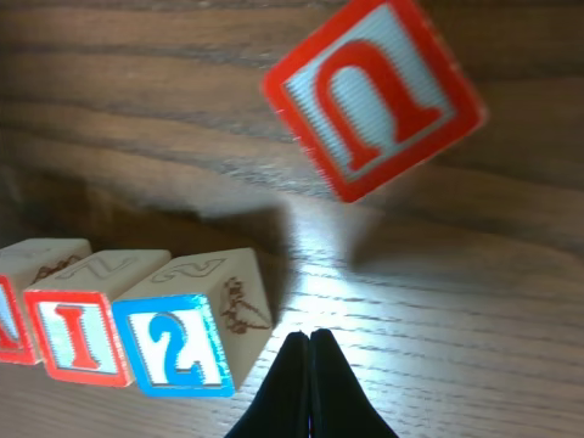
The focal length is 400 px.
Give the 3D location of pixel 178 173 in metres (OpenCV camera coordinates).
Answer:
(-0.035, -0.014, 0.121)

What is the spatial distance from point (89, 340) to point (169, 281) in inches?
1.11

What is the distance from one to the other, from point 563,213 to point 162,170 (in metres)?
0.111

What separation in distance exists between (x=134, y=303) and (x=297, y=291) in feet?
0.151

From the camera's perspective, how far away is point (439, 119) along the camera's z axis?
0.220 ft

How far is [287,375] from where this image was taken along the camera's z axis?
7.3 cm

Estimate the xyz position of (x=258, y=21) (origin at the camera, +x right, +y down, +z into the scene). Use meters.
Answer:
(-0.009, -0.051, 0.101)

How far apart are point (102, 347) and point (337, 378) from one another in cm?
7.1

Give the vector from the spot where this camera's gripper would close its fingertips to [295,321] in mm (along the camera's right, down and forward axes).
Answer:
(-2, -2, 29)

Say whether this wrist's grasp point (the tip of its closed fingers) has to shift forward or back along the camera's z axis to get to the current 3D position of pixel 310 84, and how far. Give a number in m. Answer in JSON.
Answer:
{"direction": "back", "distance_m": 0.023}

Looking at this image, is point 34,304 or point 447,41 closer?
point 447,41

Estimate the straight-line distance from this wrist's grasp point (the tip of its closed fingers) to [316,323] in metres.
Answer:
0.028

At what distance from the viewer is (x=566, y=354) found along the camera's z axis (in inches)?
4.02

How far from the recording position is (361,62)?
6.9 centimetres

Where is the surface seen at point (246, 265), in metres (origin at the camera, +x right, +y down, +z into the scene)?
(-0.013, 0.014, 0.116)

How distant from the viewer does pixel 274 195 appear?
0.114 m

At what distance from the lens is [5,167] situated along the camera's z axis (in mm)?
142

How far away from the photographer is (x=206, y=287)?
3.84 inches

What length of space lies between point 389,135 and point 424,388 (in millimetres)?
84

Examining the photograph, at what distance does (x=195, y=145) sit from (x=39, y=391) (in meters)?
0.139

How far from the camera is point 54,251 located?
0.422 ft

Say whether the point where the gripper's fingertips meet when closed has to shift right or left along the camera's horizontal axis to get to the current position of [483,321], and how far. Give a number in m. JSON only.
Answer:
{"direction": "right", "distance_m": 0.050}

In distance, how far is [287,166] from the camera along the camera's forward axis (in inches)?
4.33

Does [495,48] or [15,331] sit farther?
[15,331]

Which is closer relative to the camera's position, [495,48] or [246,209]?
[495,48]
